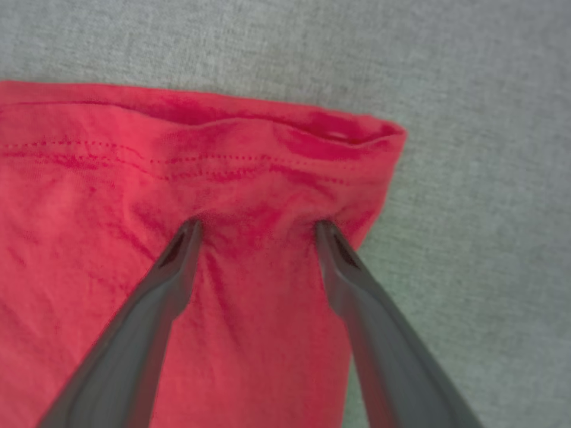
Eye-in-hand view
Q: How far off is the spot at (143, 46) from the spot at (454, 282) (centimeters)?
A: 14.3
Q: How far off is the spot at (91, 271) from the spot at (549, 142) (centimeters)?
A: 16.9
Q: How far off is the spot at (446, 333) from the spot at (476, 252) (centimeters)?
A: 3.2
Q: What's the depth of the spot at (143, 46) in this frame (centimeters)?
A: 9.8
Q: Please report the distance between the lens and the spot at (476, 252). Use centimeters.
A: 11.1
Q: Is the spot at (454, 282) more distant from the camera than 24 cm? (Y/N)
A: N
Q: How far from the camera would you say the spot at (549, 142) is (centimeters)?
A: 10.5
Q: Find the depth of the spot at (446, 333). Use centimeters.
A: 11.3
